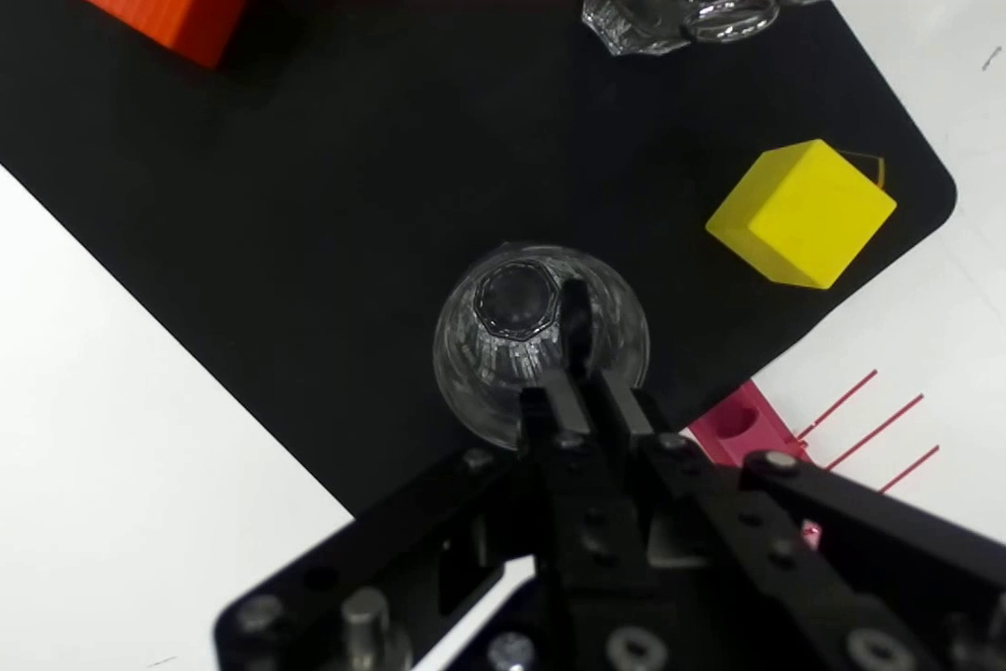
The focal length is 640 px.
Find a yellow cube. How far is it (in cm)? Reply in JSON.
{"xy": [805, 211], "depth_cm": 28.7}
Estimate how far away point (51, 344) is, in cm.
35.9
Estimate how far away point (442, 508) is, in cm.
10.6
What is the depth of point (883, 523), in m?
0.102
